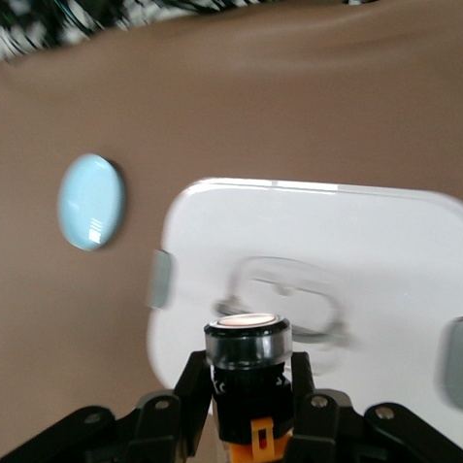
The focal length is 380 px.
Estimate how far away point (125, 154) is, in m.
0.719
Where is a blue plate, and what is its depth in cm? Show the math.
Location: (91, 198)
Opposite edges: (91, 154), (91, 249)
Apparent size = 249 - 154 = 95 px
True size ~ 18.9 cm
Distance = focal length * true size / apparent size = 380 * 18.9 / 95 = 75.6 cm
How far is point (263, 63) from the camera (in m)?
0.566
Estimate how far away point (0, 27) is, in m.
1.002
